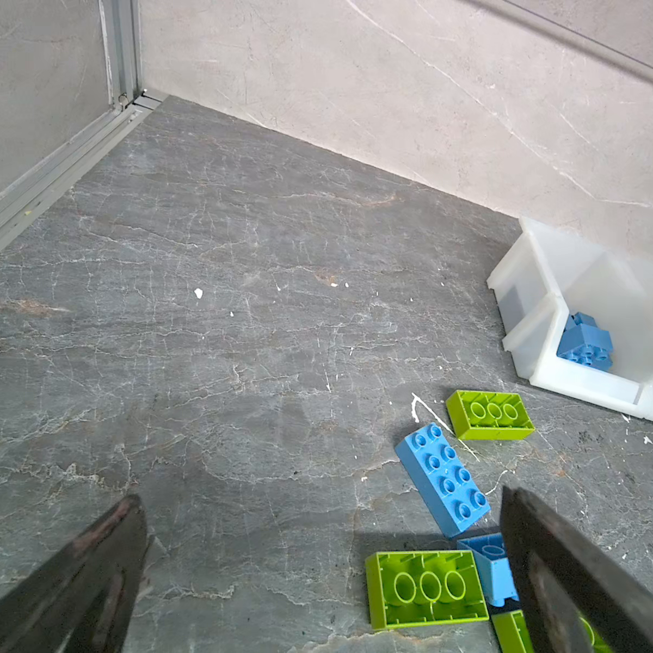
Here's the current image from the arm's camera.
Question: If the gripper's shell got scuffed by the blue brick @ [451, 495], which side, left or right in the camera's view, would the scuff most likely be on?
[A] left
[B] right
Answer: B

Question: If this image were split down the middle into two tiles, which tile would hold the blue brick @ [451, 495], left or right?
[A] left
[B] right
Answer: B

